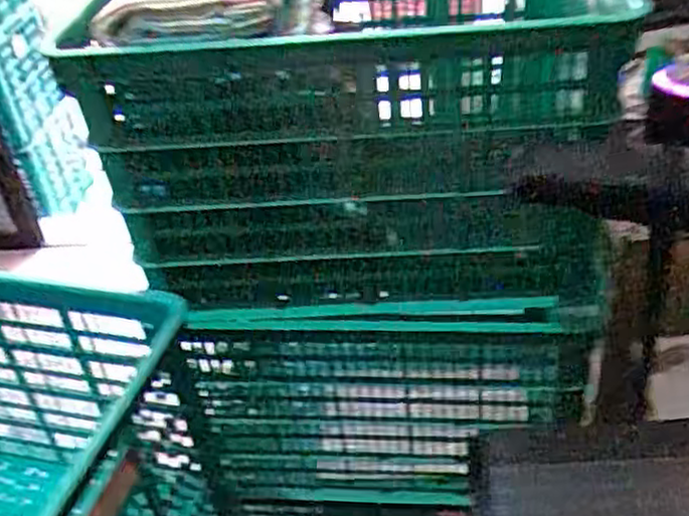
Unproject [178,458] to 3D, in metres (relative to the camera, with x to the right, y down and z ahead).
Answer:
(-0.224, 0.270, 1.021)

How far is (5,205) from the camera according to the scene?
2.09 m

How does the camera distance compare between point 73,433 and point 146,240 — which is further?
point 73,433

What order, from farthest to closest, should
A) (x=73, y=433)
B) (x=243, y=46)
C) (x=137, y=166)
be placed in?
1. (x=73, y=433)
2. (x=137, y=166)
3. (x=243, y=46)

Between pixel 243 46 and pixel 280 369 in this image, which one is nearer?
pixel 243 46

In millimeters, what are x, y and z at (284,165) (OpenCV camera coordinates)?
(-65, -101, 794)

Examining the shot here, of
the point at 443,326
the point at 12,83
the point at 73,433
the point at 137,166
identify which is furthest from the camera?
the point at 12,83

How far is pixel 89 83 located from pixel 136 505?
450 millimetres

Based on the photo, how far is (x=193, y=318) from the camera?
3.078 ft

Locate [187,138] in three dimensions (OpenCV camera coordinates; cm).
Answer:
(-16.7, -12.8, 78.0)

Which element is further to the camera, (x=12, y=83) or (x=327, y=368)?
(x=12, y=83)

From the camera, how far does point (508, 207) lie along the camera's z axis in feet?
2.69

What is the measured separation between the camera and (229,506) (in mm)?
1216

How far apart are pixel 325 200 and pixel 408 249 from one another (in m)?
0.12

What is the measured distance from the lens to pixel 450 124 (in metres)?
0.76

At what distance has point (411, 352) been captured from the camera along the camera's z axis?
951 millimetres

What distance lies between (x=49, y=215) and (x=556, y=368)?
192.0 cm

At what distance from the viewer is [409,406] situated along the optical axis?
1023 mm

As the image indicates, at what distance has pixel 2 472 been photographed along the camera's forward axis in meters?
1.16

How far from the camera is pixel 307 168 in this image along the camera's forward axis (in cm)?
80.0

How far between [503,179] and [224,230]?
32.4 cm

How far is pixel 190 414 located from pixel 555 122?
2.162 ft

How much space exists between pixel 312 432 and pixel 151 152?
0.49 metres
